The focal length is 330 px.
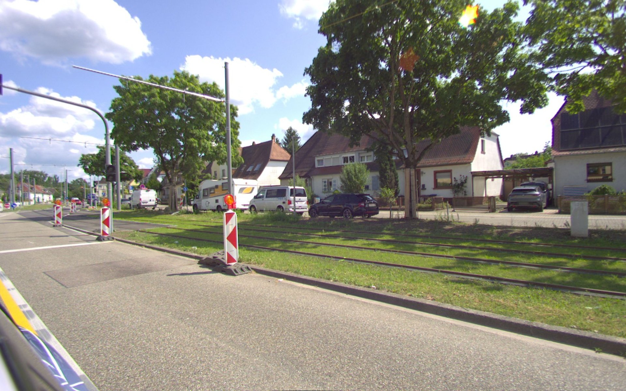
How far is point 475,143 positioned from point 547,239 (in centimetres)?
1896

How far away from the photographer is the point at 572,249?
26.9ft

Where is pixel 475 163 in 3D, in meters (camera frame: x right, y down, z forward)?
(13.60, -2.47, 26.42)

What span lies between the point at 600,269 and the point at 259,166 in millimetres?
44304

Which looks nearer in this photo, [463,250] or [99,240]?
[463,250]

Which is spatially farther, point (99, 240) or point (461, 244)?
point (99, 240)

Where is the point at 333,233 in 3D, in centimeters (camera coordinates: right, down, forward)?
(103, 154, 1322)

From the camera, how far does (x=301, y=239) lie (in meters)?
11.4

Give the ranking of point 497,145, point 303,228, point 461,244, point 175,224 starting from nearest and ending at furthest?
point 461,244, point 303,228, point 175,224, point 497,145

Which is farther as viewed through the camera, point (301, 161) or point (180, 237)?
point (301, 161)

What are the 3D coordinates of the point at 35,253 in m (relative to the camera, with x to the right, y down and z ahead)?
(-8.05, 1.69, 9.58)

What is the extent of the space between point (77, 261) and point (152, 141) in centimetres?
2125

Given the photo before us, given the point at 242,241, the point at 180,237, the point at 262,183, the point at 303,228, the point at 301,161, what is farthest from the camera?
the point at 262,183

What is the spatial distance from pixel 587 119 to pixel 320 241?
2302 cm

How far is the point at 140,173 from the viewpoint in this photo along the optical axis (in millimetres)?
58632

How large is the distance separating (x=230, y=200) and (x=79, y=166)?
39583mm

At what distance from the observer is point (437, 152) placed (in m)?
28.6

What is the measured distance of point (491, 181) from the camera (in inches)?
1156

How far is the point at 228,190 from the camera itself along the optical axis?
2517 centimetres

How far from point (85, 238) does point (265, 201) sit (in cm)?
1107

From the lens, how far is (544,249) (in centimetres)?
831

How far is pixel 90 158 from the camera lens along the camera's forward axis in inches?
2066

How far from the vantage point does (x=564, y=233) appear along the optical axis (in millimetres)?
10018
